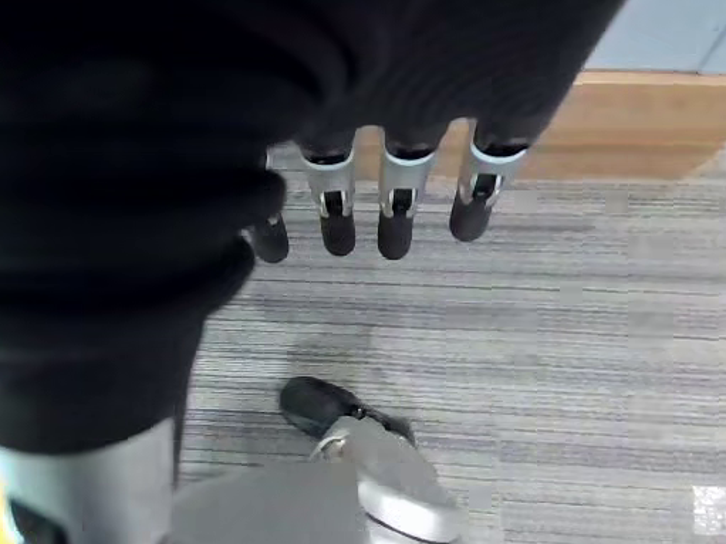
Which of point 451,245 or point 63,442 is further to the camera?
point 451,245

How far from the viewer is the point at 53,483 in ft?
0.22

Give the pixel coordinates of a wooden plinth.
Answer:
[640,132]

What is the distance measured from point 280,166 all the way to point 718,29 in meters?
0.52

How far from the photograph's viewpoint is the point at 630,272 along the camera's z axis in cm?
64.1

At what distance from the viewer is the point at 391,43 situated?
7.8cm

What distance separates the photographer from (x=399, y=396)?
1.888 feet

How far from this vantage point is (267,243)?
230mm

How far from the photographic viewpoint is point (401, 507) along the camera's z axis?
246mm

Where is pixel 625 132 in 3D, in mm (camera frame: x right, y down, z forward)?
(331, -174, 604)

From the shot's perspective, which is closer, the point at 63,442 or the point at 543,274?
the point at 63,442

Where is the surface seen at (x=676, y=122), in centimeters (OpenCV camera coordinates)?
(38.0, -17.9, 58.4)

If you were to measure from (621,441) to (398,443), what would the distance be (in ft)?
1.22

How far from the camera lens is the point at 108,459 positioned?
0.226 ft

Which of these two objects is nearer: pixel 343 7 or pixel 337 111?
pixel 343 7

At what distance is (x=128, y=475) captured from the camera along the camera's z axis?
2.84 inches

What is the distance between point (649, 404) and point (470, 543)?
287 mm

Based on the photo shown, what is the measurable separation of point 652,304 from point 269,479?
609 mm
